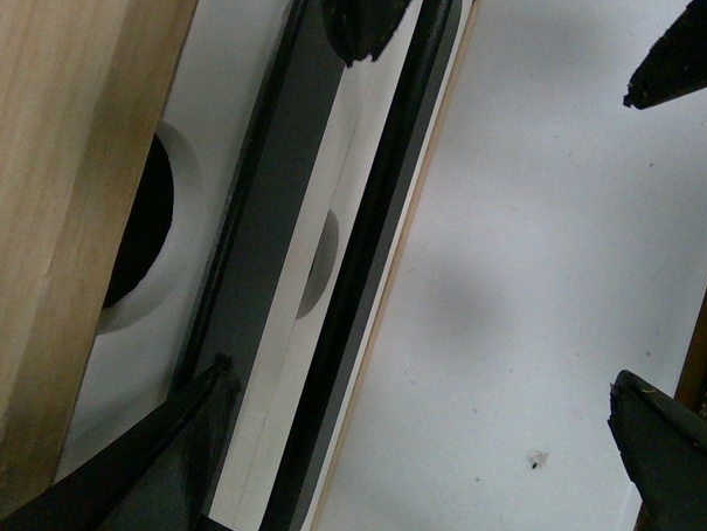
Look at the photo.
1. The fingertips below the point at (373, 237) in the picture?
Yes
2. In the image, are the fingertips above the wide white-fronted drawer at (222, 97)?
No
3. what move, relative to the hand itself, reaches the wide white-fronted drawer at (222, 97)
Left: 3.9 centimetres, up: 5.2 centimetres, forward: 1.9 centimetres
